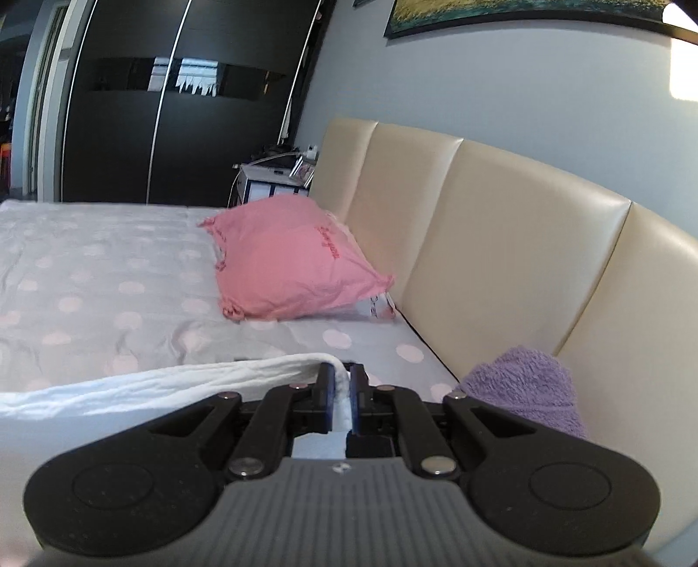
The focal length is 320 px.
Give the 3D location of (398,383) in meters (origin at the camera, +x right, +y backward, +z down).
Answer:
(0.118, -0.688, 0.193)

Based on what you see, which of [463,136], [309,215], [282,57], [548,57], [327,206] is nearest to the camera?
[548,57]

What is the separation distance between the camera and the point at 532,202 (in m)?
0.565

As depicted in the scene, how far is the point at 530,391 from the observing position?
1.263ft

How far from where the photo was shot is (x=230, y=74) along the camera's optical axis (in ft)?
5.794

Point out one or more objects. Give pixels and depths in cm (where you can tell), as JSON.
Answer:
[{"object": "purple fluffy garment", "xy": [528, 388], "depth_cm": 38.7}, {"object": "beige headboard", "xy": [493, 244], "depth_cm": 65.7}, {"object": "white garment", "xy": [166, 384]}, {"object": "pink pillow", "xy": [292, 257], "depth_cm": 80.9}]

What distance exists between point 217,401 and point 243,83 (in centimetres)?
238.5

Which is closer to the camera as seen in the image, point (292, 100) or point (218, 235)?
point (218, 235)

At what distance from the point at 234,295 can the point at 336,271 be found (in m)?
0.256

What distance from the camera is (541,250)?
0.549 metres

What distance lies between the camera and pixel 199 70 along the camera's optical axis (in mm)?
1656

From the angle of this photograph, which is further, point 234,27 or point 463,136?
point 234,27

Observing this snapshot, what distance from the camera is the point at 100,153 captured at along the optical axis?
1651 mm

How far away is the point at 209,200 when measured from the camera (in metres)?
2.143

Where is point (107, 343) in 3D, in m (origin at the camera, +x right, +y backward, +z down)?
(-0.478, -0.530, 0.099)

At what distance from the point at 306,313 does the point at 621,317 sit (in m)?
0.684

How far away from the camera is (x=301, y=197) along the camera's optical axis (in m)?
1.229

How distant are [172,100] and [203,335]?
194.1cm
